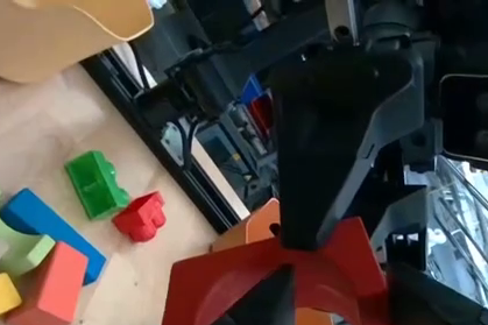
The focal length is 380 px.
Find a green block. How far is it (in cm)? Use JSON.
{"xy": [91, 170], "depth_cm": 37.2}
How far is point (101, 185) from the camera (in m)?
0.372
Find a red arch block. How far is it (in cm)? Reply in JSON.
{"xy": [339, 278], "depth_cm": 11.2}
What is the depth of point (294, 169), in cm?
12.9
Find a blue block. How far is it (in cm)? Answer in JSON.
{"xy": [29, 216], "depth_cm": 29.3}
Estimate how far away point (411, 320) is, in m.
0.085
